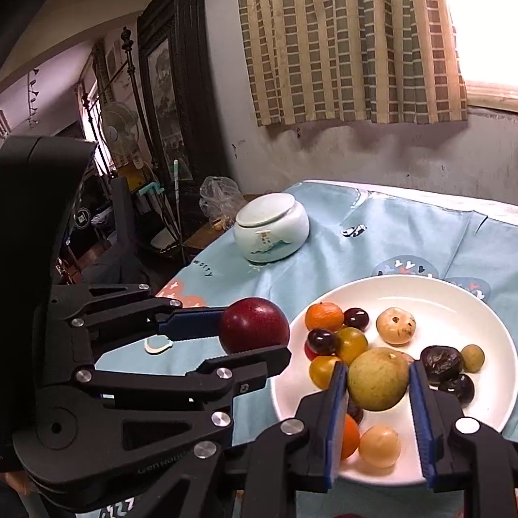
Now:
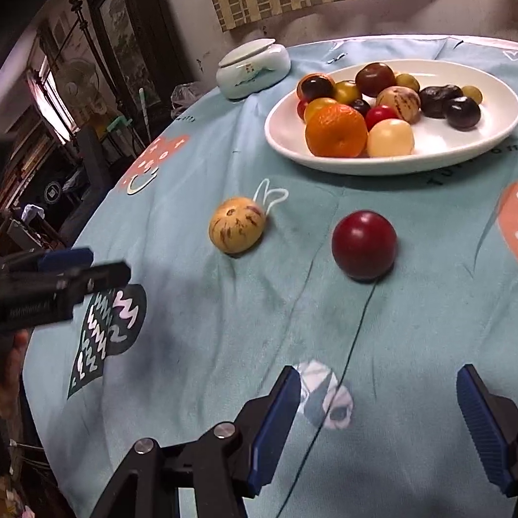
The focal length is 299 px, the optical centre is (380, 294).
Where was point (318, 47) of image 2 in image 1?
[342, 195]
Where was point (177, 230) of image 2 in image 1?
hidden
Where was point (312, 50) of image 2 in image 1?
[335, 198]
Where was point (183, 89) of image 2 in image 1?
[213, 184]
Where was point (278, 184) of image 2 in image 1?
hidden
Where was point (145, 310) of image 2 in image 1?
hidden
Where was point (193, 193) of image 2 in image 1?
hidden
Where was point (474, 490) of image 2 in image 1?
out of view
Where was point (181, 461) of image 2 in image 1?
on the gripper
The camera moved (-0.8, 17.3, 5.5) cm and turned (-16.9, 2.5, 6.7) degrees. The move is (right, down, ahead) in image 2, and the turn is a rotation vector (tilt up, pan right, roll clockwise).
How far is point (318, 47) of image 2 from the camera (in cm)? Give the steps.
Same point in image 1: (342, 195)
Lens distortion: too large to triangulate
Depth by eye ≈ 48.2 cm
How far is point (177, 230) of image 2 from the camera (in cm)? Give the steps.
Same point in image 1: hidden, so can't triangulate
Depth by eye ≈ 23.6 cm
